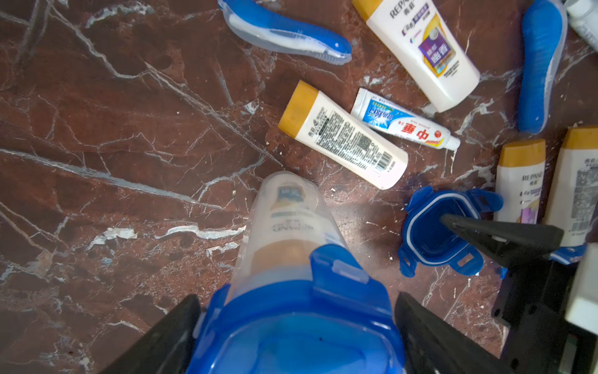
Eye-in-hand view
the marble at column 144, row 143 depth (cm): 19.5
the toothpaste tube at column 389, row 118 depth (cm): 19.3
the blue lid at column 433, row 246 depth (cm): 24.4
